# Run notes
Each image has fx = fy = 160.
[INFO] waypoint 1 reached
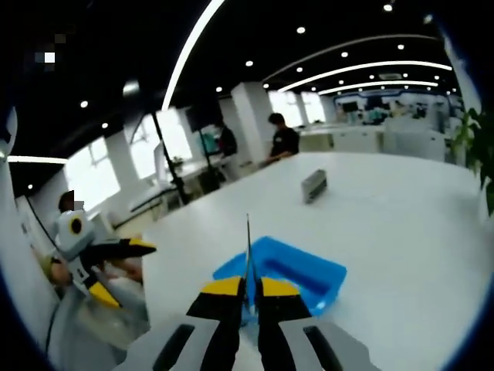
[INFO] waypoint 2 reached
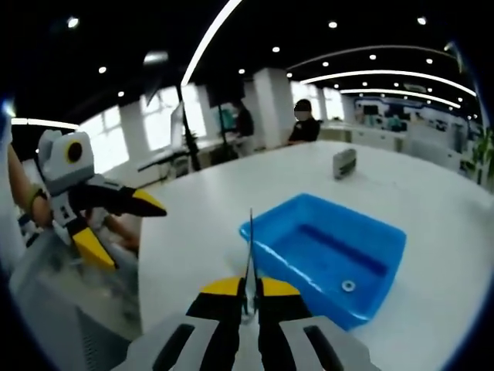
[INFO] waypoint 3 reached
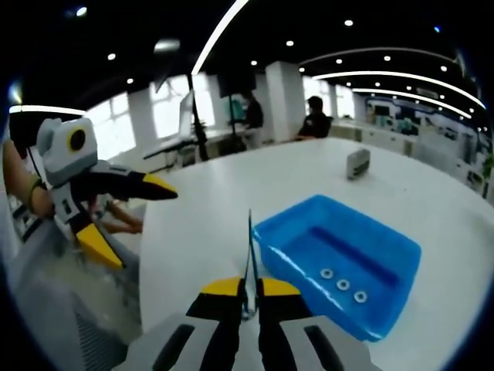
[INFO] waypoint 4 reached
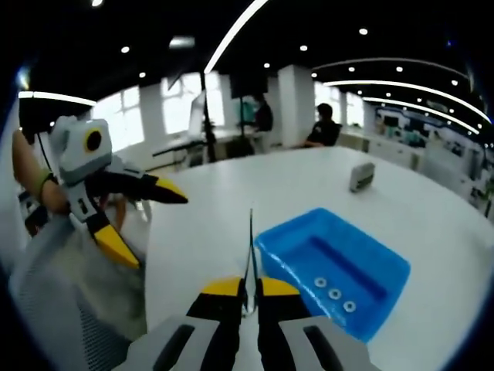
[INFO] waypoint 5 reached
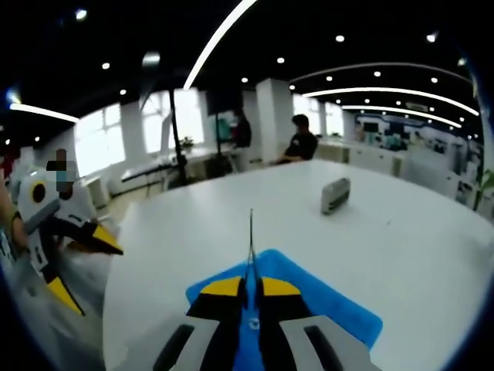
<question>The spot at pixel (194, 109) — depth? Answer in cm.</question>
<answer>358 cm</answer>
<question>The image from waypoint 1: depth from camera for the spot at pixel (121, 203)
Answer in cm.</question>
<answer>319 cm</answer>
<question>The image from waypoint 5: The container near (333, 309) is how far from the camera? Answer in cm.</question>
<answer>12 cm</answer>
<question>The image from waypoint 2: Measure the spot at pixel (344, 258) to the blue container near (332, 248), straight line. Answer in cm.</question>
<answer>2 cm</answer>
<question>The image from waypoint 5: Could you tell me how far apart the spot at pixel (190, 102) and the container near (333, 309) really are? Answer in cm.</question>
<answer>445 cm</answer>
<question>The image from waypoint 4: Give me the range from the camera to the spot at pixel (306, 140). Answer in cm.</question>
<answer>203 cm</answer>
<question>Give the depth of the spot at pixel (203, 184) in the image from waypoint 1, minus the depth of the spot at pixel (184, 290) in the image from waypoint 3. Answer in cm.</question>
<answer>246 cm</answer>
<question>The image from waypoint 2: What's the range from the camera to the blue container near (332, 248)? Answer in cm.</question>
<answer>20 cm</answer>
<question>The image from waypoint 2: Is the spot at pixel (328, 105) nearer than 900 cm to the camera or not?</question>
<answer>Yes</answer>
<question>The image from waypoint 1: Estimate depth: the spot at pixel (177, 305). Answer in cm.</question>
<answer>24 cm</answer>
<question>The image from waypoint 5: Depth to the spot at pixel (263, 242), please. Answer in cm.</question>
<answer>30 cm</answer>
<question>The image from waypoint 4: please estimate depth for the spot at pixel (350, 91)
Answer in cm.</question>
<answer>411 cm</answer>
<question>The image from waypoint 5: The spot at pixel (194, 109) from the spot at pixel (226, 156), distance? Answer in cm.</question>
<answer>233 cm</answer>
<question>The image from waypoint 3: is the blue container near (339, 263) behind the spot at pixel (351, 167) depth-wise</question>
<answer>No</answer>
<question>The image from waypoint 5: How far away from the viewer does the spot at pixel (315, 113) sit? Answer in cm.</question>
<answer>472 cm</answer>
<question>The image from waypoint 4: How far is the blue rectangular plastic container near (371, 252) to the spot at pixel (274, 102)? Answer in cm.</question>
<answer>459 cm</answer>
